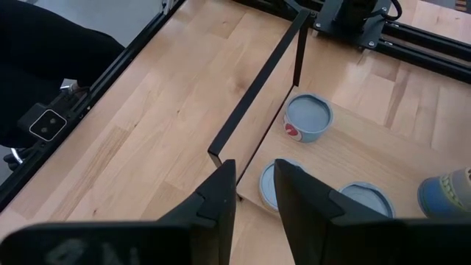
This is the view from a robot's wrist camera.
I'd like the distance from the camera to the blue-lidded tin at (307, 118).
about 33.1 cm
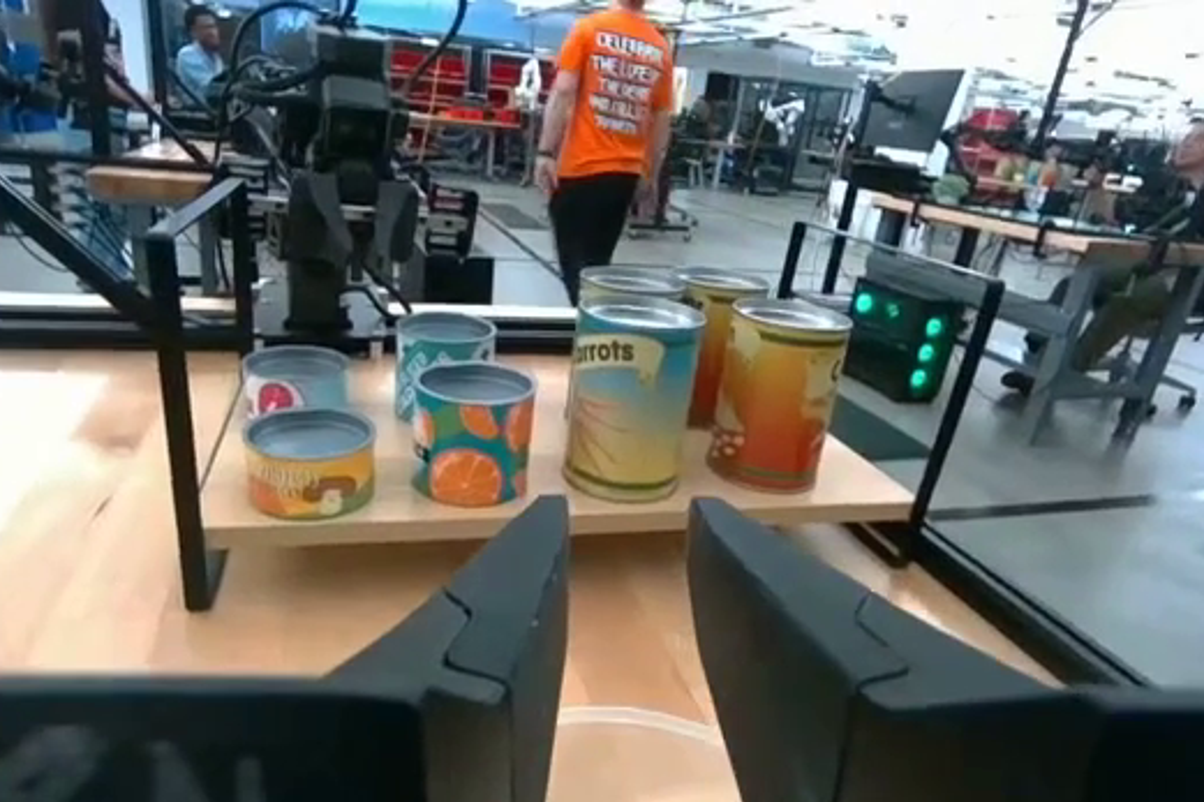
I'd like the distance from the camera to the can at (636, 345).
about 37.7 cm
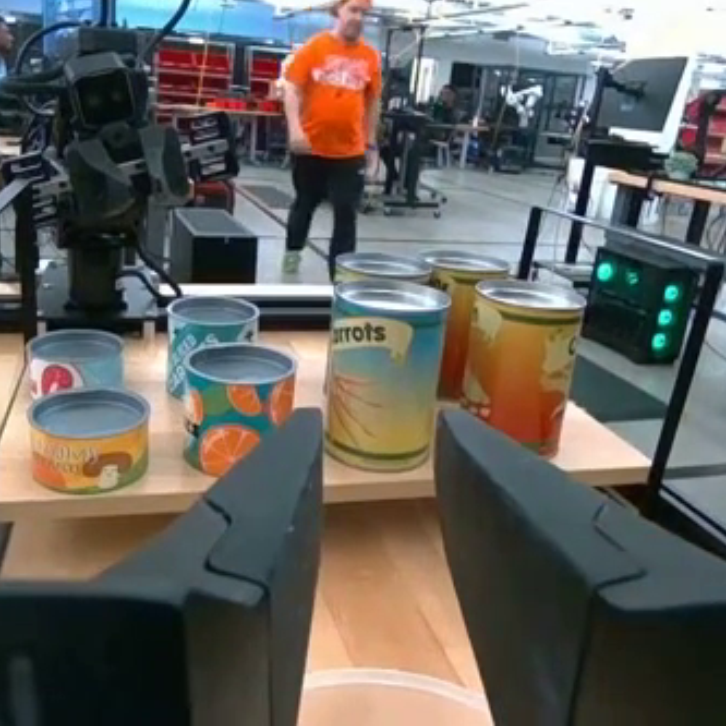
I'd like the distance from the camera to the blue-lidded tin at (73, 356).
about 47.5 cm
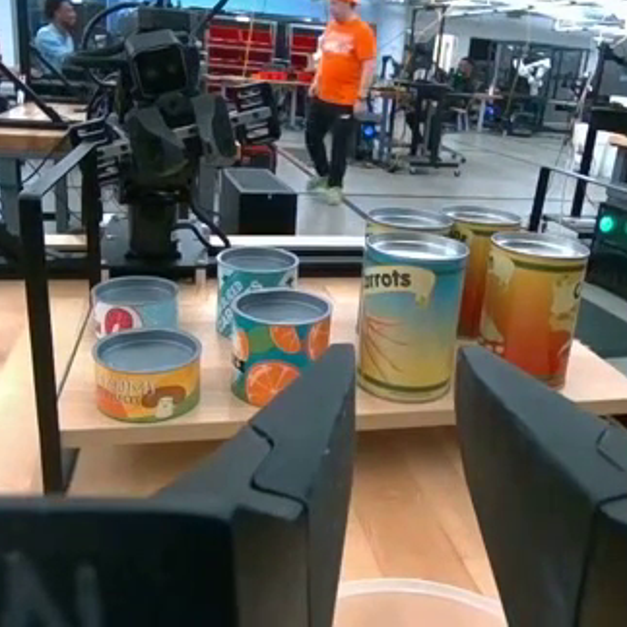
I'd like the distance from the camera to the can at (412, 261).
about 38.6 cm
